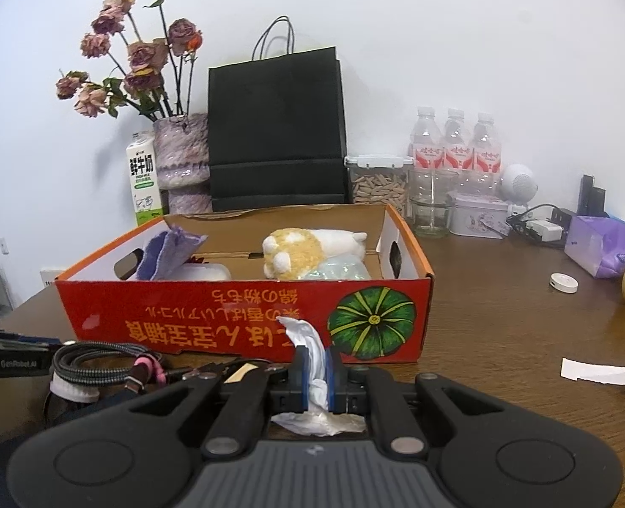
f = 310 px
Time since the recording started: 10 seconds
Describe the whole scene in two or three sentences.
A brown table against a white wall holds a red and orange cardboard box with a plush toy and some cloth inside. Behind it are a vase of dusty pink flowers, a milk carton, a black bag, a clear container and some bottles. In the foreground, a dark gripper is holding a crumpled white piece of tissue or cloth, with cables lying to the left.
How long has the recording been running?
10 seconds
what is distance of pixel (371,126) to the camera
Tell me briefly.
The range from the camera to pixel (371,126) is 60.2 cm.
Do you think pixel (456,300) or pixel (163,368) is closer to the camera? Use a full sentence.
For pixel (456,300) versus pixel (163,368), closer to the camera is pixel (163,368).
is the camera less than 27 cm away from the snack jar at pixel (377,181)
No
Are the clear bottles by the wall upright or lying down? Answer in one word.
Upright
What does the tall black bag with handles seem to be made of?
Paper
How much distance lies between the snack jar at pixel (377,181) and pixel (371,126), point to point? Use a full sentence.
distance from the snack jar at pixel (377,181) to pixel (371,126) is roughly 15.3 cm
